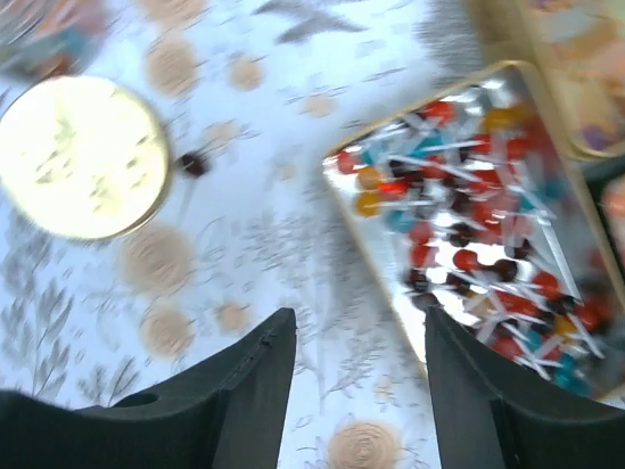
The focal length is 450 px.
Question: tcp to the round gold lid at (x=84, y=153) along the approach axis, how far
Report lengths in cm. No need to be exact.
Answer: Estimated 11 centimetres.

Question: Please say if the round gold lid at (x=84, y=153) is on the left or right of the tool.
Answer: Left for the round gold lid at (x=84, y=153).

